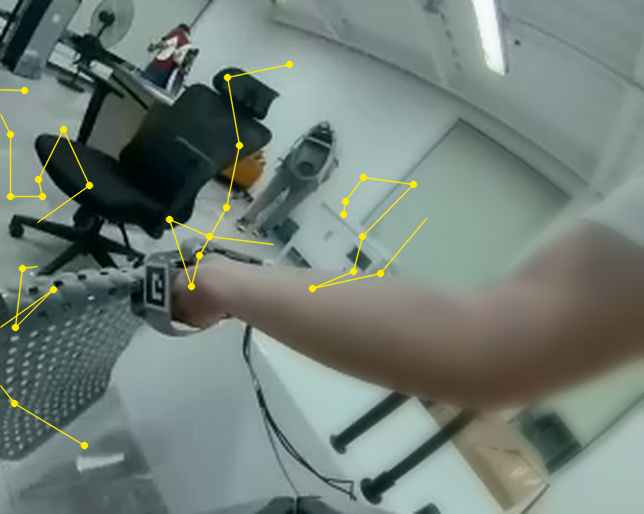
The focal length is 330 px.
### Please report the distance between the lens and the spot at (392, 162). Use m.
~4.0 m.

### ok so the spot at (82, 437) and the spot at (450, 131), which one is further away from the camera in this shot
The spot at (450, 131).

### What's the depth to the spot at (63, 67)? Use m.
~3.6 m.

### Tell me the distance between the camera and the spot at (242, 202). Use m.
~4.2 m.

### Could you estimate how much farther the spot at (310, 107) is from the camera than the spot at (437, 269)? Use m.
~1.2 m.

